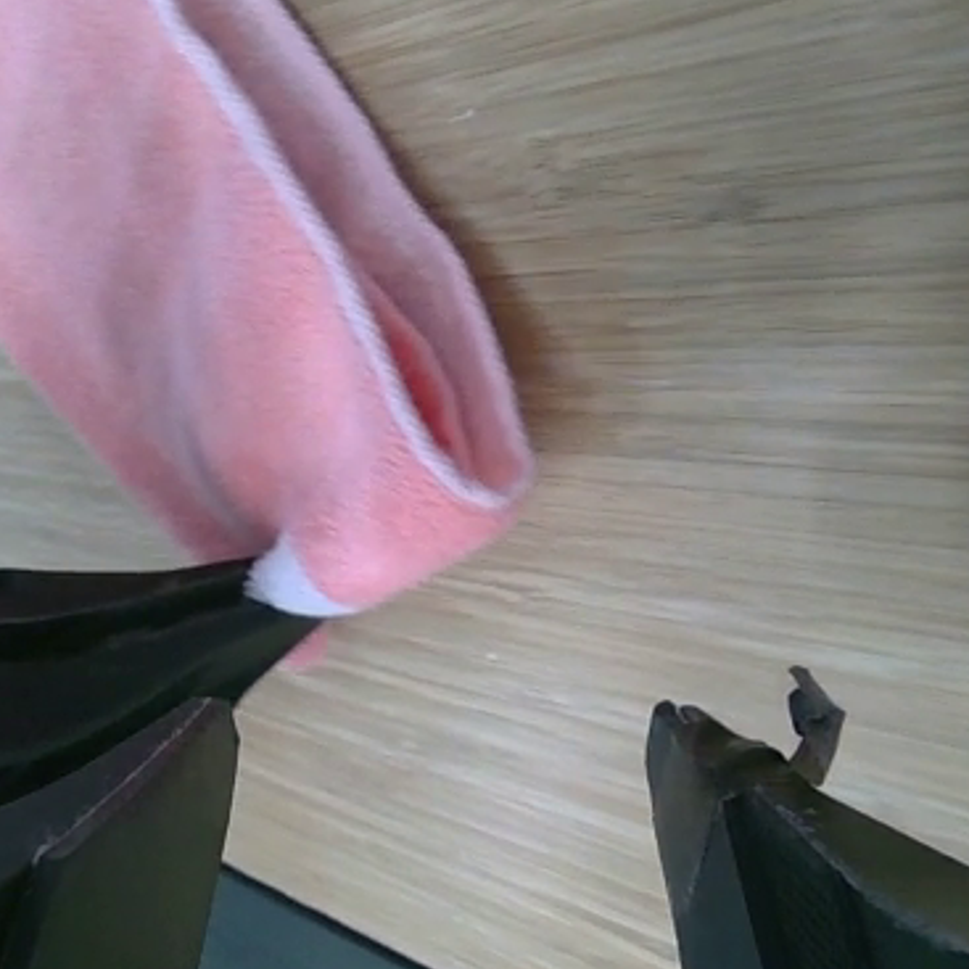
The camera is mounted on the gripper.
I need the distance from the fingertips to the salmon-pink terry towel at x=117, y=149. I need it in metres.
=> 0.145 m
